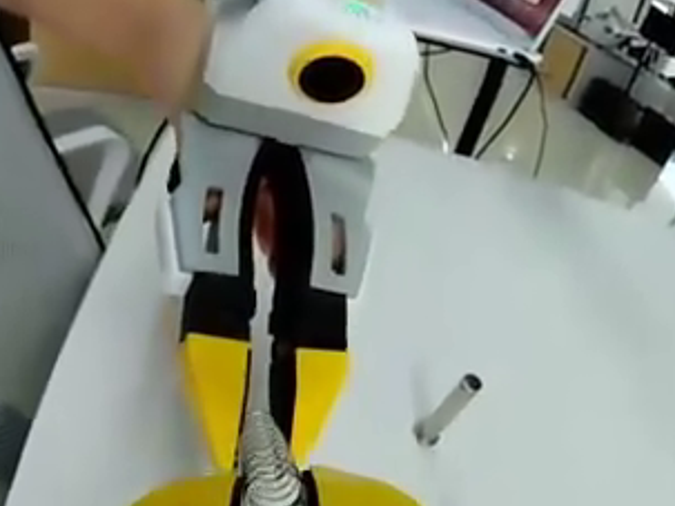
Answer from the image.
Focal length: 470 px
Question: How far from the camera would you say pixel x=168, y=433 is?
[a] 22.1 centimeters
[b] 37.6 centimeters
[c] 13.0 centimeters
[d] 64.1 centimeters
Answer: a

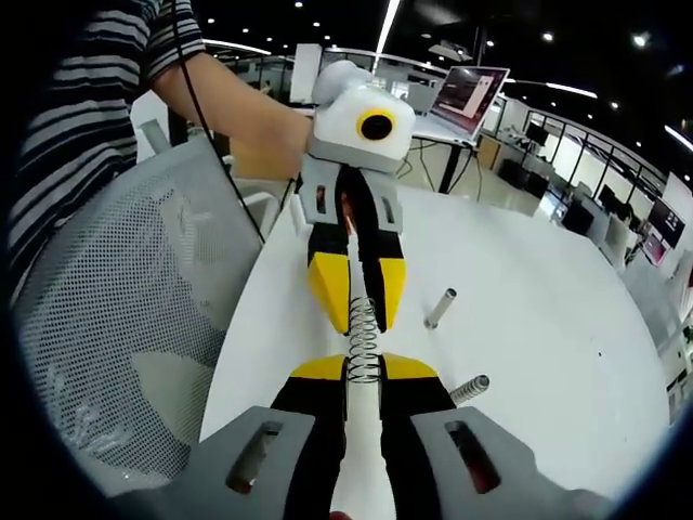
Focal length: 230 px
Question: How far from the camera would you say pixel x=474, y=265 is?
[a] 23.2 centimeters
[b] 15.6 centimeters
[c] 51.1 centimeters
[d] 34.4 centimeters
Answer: d

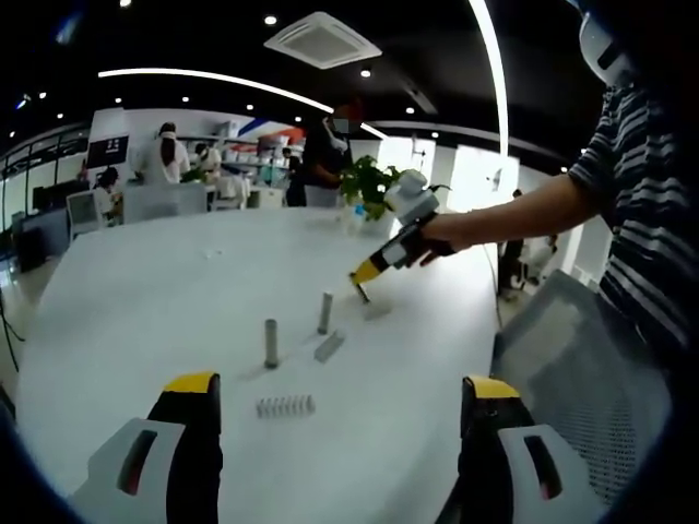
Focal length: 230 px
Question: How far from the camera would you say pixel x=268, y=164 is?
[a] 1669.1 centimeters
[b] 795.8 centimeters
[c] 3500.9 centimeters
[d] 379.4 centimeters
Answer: d

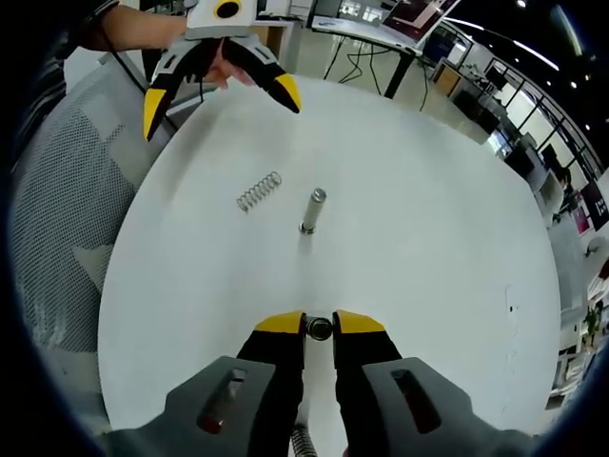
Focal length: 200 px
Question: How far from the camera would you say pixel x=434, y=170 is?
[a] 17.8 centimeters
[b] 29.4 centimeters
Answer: b

